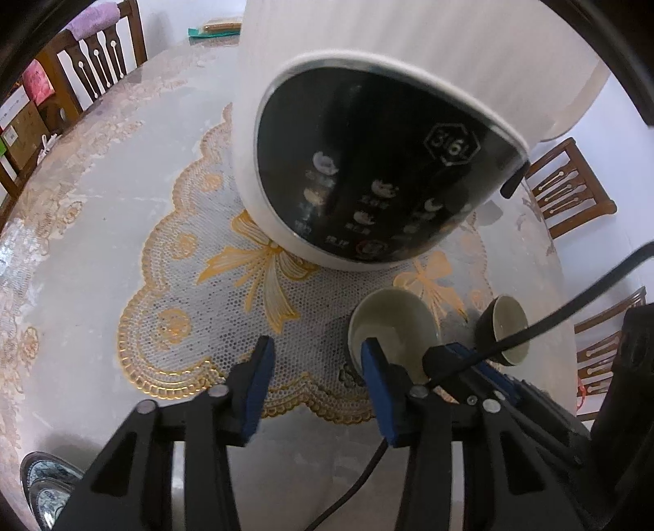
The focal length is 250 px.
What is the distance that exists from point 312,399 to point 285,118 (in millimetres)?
139

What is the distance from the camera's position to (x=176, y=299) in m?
0.14

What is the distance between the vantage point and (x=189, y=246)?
151mm

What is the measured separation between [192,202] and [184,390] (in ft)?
0.43

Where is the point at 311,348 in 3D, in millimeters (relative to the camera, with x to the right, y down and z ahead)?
(-3, 41, 145)

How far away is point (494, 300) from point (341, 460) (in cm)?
15.7

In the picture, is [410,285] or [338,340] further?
[410,285]

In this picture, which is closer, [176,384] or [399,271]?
[176,384]

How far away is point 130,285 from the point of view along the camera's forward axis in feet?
0.43

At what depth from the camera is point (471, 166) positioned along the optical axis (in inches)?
2.56

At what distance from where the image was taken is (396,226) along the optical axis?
0.10 m

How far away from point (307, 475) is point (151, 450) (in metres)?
0.10

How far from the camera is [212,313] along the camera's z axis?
13.9 centimetres

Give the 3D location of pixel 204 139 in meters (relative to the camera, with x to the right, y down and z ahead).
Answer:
(-0.105, -0.130, 0.190)

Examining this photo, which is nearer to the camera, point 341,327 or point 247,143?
point 247,143

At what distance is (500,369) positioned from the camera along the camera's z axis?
0.560ft

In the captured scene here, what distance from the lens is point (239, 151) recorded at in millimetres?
107
